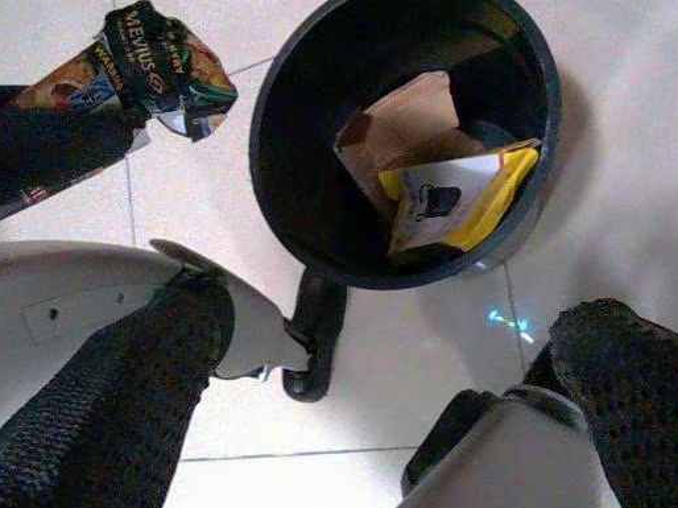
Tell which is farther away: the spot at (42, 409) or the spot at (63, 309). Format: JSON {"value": "spot at (63, 309)"}
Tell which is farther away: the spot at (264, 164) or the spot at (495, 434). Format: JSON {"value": "spot at (264, 164)"}
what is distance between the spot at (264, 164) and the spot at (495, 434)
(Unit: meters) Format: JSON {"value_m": 0.337}
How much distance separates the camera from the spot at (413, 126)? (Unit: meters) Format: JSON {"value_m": 0.565}
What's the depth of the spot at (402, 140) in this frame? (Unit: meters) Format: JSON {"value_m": 0.575}
